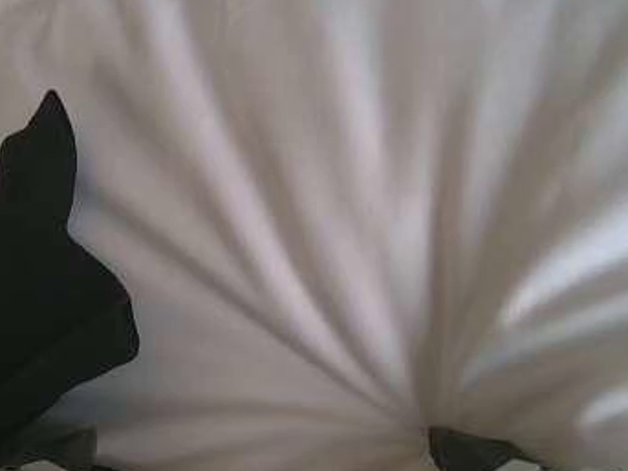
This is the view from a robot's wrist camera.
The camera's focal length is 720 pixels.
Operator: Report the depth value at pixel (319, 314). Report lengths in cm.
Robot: 21 centimeters
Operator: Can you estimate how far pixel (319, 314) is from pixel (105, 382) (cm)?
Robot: 8 centimeters
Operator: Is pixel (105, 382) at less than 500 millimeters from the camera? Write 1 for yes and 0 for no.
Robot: 1
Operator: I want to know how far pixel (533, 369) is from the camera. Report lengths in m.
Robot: 0.19 meters
